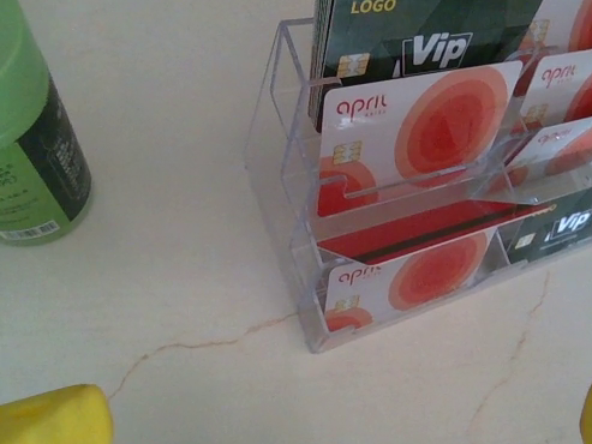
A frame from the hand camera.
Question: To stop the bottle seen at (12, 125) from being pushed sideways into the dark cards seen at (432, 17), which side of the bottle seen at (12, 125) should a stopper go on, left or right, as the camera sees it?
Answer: right

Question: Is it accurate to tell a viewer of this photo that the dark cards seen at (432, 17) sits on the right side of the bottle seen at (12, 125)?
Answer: yes

